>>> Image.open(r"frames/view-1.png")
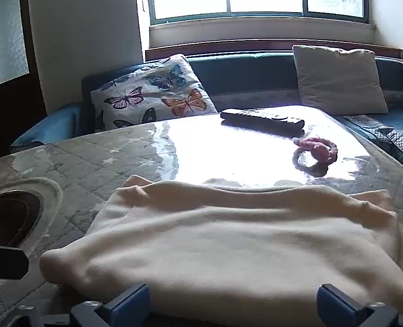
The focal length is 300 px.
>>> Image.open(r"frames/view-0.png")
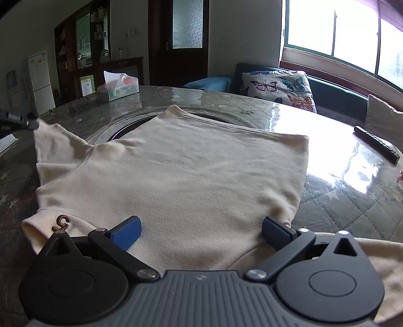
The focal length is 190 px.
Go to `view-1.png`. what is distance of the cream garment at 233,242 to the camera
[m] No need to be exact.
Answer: 0.2 meters
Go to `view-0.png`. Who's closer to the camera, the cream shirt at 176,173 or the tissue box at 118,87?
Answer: the cream shirt
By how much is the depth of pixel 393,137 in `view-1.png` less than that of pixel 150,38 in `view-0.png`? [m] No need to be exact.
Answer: 0.6 meters
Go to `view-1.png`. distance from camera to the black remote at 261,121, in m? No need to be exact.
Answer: 0.5 meters
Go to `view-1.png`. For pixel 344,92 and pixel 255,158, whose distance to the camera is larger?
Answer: pixel 344,92
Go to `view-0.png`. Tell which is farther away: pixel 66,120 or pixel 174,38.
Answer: pixel 174,38
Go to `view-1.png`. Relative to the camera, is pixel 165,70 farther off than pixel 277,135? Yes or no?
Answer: yes
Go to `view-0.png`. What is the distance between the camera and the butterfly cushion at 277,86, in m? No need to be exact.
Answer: 1.3 meters
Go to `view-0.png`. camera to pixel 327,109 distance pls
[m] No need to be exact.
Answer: 1.4 meters
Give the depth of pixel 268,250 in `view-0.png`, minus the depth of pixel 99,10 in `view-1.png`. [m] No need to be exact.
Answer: -1.6 meters
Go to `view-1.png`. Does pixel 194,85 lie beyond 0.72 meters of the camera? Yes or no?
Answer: yes
